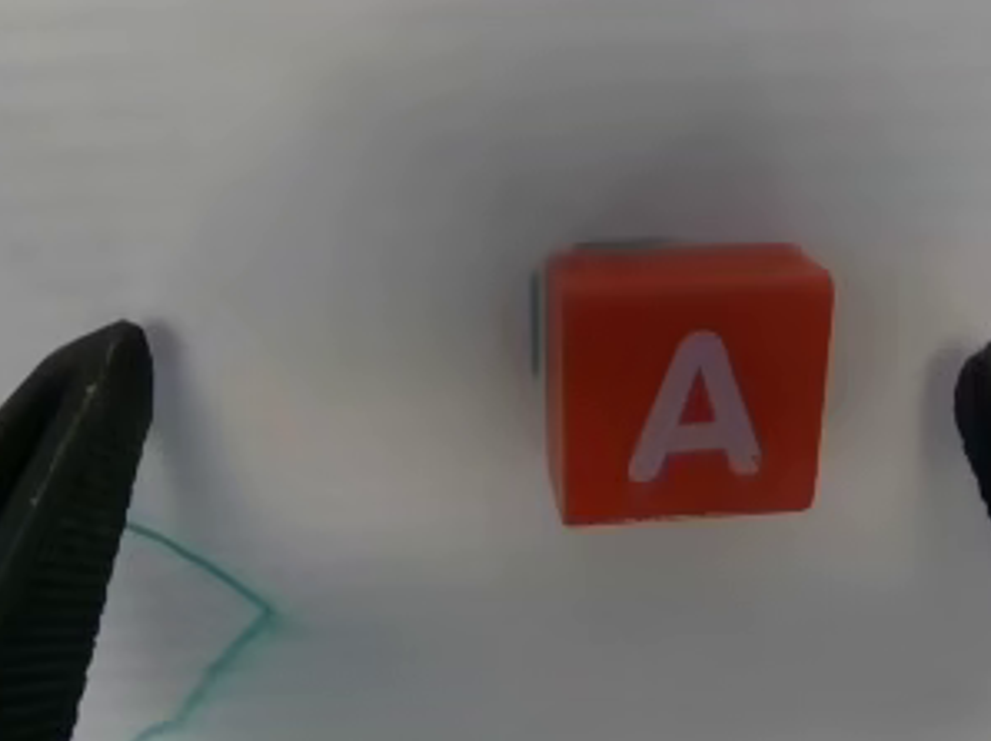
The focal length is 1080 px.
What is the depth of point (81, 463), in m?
0.10
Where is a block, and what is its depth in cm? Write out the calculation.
Location: (686, 387)
Edge pixels: (548, 386), (827, 381)
Span in the image = √((827 - 548)² + (386 - 381)²) = 279 px
True span ≈ 3.1 cm
Distance from the camera = focal length · true span / span in the image = 1080 · 3.1 / 279 = 12.0 cm
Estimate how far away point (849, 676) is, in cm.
15.5
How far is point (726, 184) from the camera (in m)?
0.13
